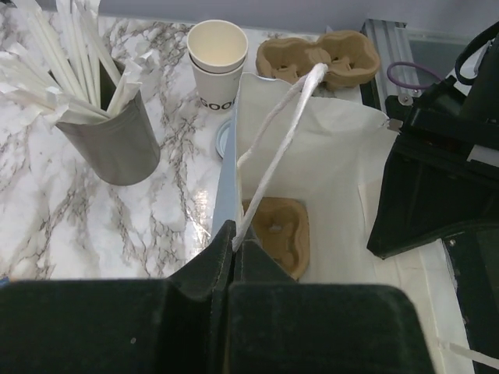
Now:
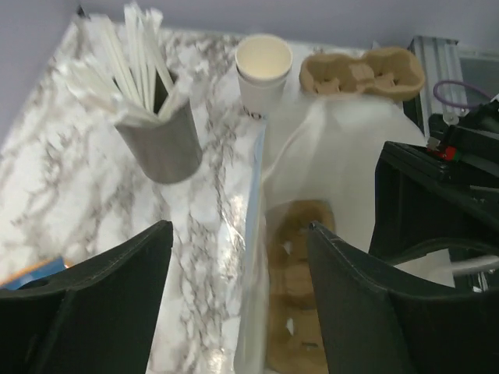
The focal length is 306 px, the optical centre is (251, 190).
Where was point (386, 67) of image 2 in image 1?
[341, 51]
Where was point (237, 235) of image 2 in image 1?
[205, 233]
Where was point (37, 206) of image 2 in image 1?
out of view
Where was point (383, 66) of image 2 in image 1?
[338, 50]
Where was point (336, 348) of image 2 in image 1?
on the gripper
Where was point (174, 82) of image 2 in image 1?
[121, 73]
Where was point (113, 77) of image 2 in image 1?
[49, 70]
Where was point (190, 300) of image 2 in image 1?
hidden
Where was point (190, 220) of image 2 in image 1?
[153, 222]
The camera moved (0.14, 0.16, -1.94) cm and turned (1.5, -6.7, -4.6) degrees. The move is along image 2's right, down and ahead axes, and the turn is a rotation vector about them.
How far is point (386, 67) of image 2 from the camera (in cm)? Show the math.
Same point in image 1: (341, 51)
Lens distortion: small
Without the rotation = (341, 51) rotated by (-1.5, 6.7, 4.6) degrees = (391, 64)
Parallax in x = 391 - 386 = 5 px, too small to triangulate
Estimated depth ~ 56.2 cm
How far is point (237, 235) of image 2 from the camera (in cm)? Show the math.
Same point in image 1: (205, 233)
Lens distortion: small
Without the rotation = (205, 233) rotated by (-1.5, 6.7, 4.6) degrees = (237, 238)
Parallax in y = 238 - 235 = 3 px, too small to triangulate
Estimated depth ~ 47.4 cm
